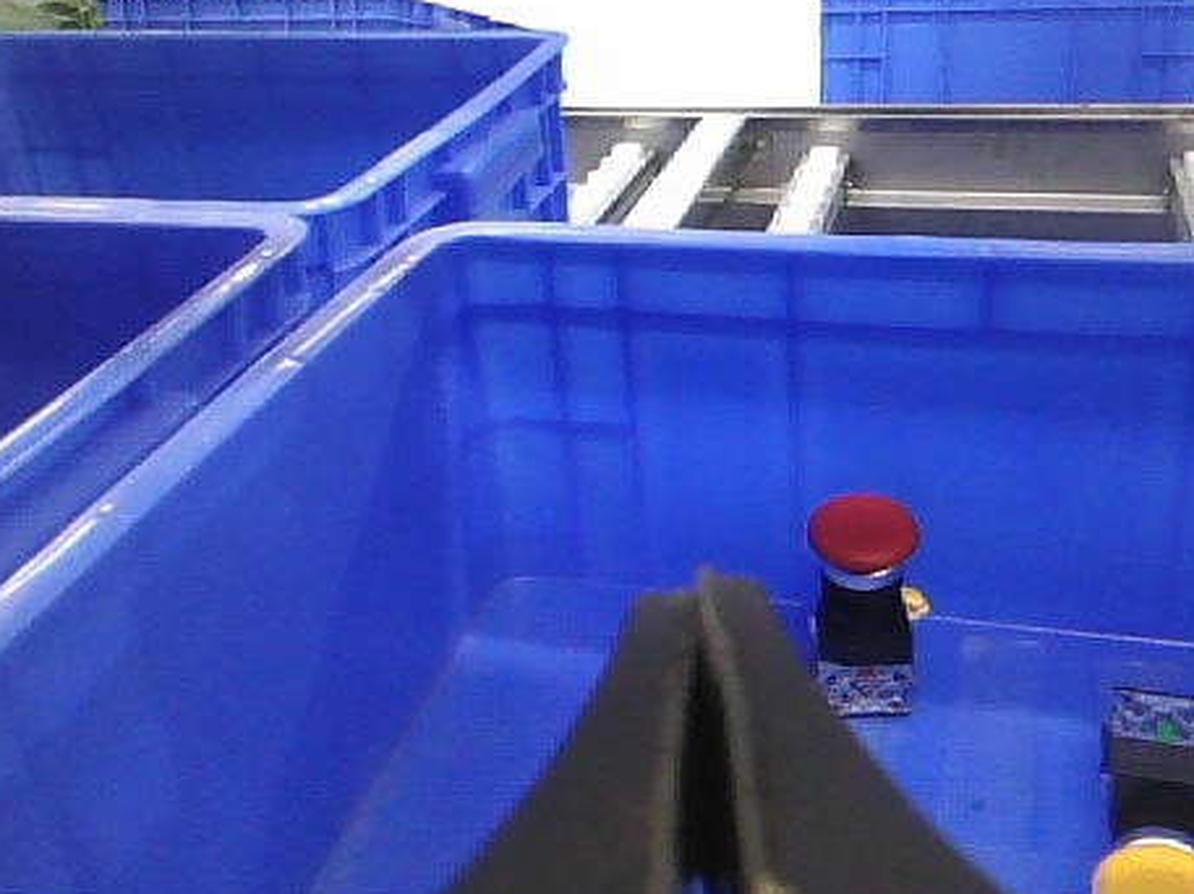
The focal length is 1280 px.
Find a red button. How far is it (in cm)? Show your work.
Position in the image: (866, 531)
Edge pixels: (808, 534), (918, 534)
Size in pixels = 918 − 808 = 110 px
Physical size ≈ 3.6 cm
Distance from the camera = focal length × physical size ÷ size in pixels = 1280 × 3.6 ÷ 110 = 41.9 cm
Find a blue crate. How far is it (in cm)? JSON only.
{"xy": [186, 113], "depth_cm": 84.2}
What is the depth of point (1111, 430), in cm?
43.8
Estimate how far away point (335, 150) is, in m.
0.823
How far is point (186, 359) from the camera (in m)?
0.408
